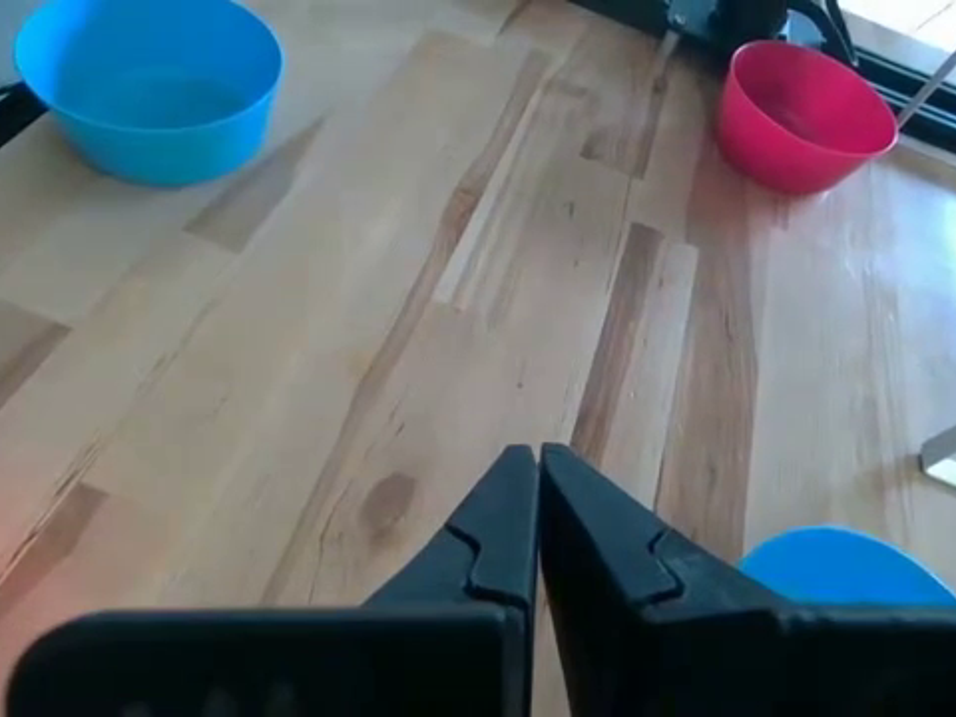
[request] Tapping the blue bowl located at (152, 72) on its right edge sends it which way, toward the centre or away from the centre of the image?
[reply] Away from the centre.
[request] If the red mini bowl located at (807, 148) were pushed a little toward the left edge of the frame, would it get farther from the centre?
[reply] No.
